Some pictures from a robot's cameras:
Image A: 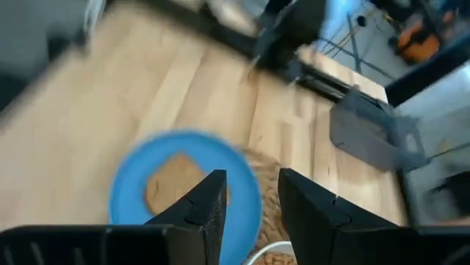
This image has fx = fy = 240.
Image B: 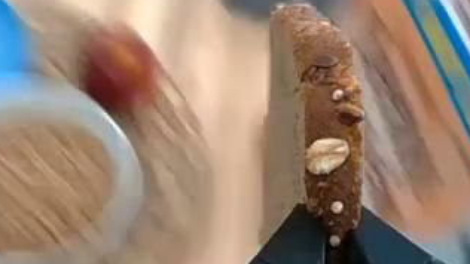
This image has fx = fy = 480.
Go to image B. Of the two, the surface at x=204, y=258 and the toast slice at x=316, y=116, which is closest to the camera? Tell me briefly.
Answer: Should be the toast slice at x=316, y=116.
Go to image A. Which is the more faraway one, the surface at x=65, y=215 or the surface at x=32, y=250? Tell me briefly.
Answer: Farther: the surface at x=65, y=215
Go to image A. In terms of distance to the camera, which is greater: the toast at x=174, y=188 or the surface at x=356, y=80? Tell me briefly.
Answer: The surface at x=356, y=80 is the more distant one.
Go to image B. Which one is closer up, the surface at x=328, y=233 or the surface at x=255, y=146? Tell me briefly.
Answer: The surface at x=328, y=233 is closer to the camera.
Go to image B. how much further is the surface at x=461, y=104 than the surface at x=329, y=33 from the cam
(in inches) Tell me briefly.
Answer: 7.4 in more distance.
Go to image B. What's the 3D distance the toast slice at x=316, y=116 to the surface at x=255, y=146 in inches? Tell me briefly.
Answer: Straight line: 18.6 in.
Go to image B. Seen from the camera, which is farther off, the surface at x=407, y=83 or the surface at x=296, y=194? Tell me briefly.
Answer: The surface at x=407, y=83.
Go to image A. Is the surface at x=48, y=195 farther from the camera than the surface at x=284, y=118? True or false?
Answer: false
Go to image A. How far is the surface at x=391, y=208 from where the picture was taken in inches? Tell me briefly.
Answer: The surface at x=391, y=208 sits about 20.4 in away.
